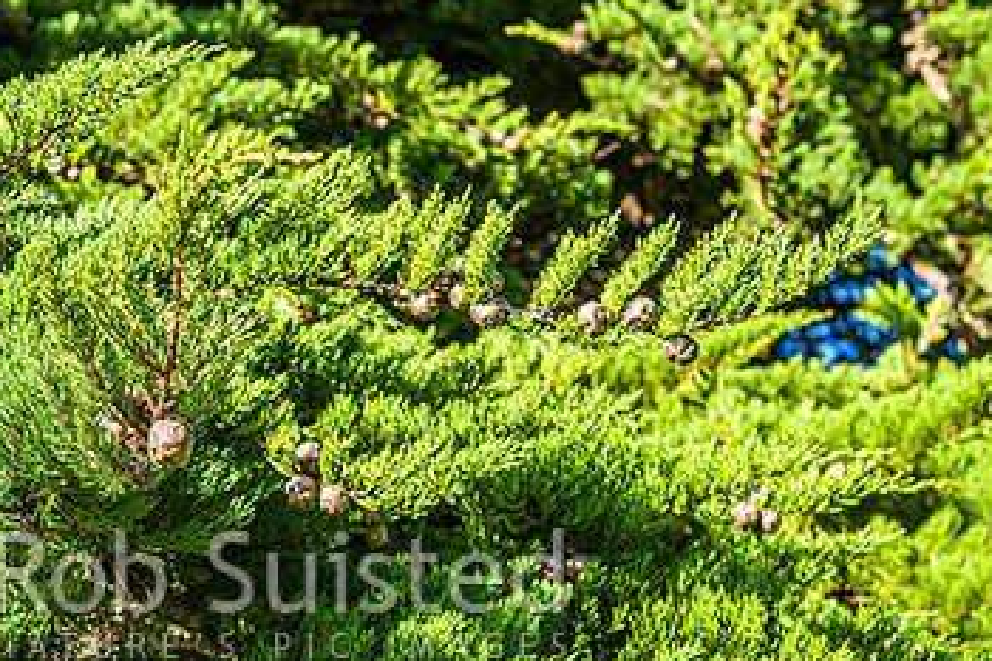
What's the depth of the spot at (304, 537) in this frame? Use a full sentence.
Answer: The spot at (304, 537) lies at roughly 154.7 cm from the camera.
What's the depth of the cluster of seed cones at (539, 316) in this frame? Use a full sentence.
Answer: The cluster of seed cones at (539, 316) lies at roughly 141.6 cm from the camera.
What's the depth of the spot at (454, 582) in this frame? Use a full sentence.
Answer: The spot at (454, 582) lies at roughly 156.2 cm from the camera.
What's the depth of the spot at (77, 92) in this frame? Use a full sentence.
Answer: The spot at (77, 92) lies at roughly 145.7 cm from the camera.
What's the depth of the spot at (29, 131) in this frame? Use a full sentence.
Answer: The spot at (29, 131) lies at roughly 147.8 cm from the camera.
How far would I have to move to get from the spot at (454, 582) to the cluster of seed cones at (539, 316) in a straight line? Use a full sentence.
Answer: The distance of the spot at (454, 582) from the cluster of seed cones at (539, 316) is about 25.2 cm.
